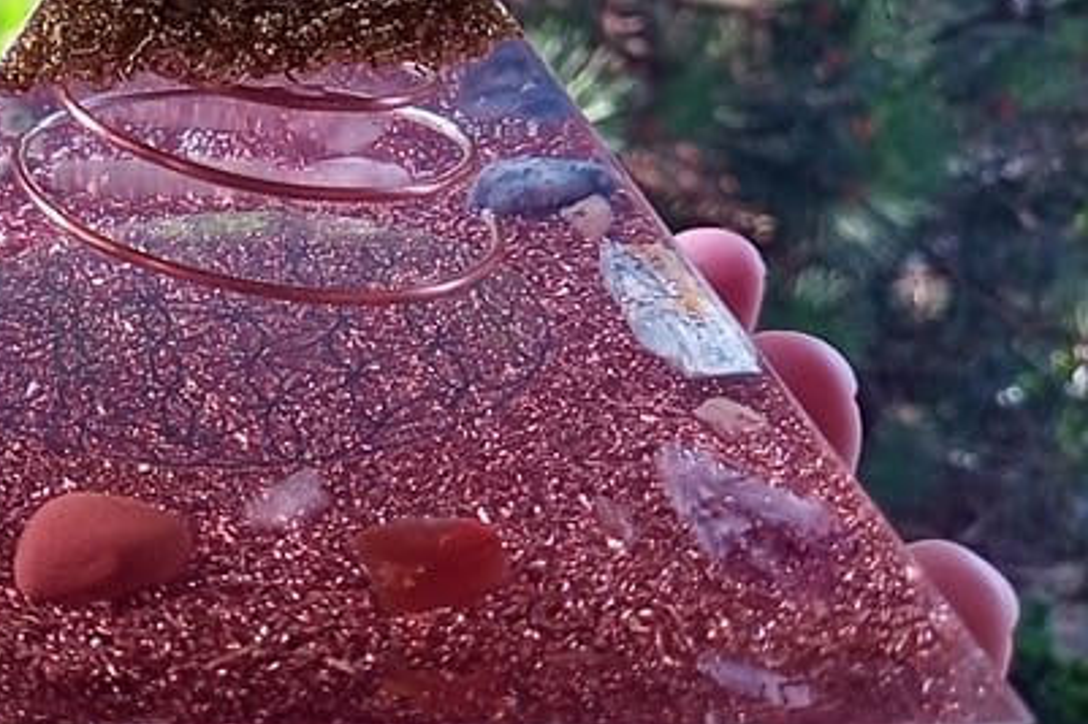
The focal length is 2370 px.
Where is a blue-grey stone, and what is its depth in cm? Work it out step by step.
Position in the image: (538, 185)
Endpoints: (473, 191), (614, 180)
Span in pixels = √((614 - 473)² + (191 - 180)²) = 141 px
True span ≈ 1.6 cm
Distance from the camera = focal length · true span / span in pixels = 2370 · 1.6 / 141 = 26.9 cm
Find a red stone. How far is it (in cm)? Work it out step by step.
Position in the image: (99, 549)
Endpoints: (14, 559), (188, 535)
Span in pixels = √((188 - 14)² + (559 - 535)²) = 176 px
True span ≈ 1.7 cm
Distance from the camera = focal length · true span / span in pixels = 2370 · 1.7 / 176 = 22.9 cm
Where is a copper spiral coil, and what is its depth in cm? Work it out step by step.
Position in the image: (261, 185)
Endpoints: (12, 158), (495, 223)
Span in pixels = √((495 - 12)² + (223 - 158)²) = 487 px
True span ≈ 5.6 cm
Distance from the camera = focal length · true span / span in pixels = 2370 · 5.6 / 487 = 27.3 cm
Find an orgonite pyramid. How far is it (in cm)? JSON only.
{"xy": [275, 383], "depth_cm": 25.0}
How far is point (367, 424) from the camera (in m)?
0.247
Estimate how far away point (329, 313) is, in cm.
25.8
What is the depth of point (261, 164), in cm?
27.3
